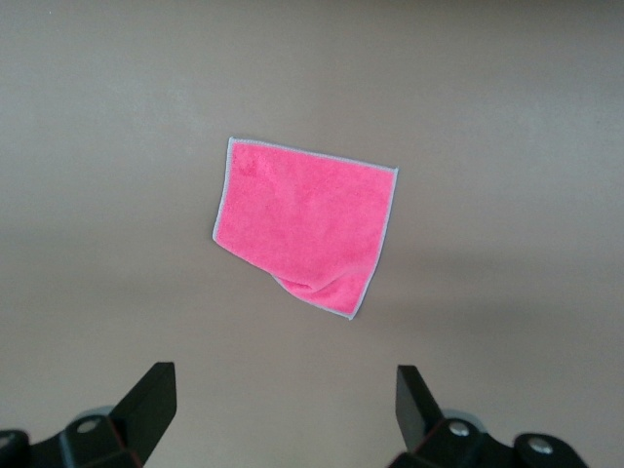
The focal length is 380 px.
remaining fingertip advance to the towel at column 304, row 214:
0.390 metres
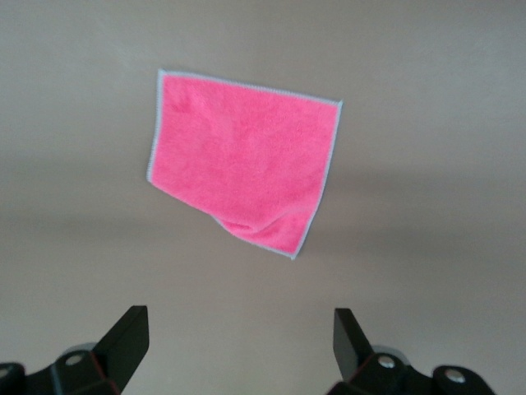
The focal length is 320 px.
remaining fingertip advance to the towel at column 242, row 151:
0.285 metres
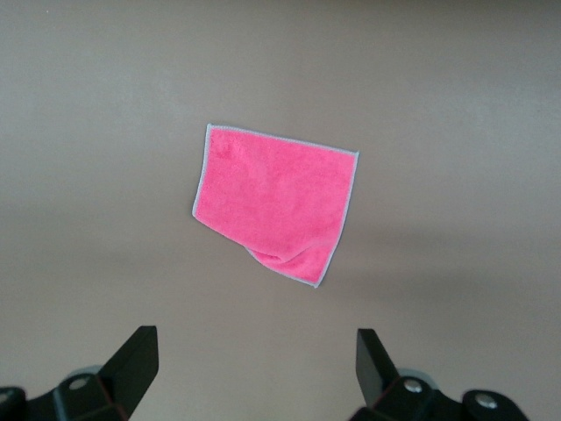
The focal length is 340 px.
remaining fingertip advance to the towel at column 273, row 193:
0.391 metres
